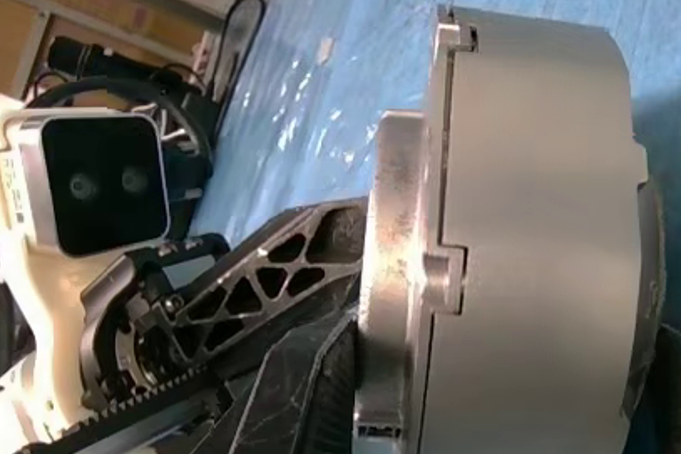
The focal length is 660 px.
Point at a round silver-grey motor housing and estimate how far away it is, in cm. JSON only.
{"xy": [512, 277], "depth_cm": 8.3}
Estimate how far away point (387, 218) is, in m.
0.098
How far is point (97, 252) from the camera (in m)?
0.196
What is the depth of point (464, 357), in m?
0.084
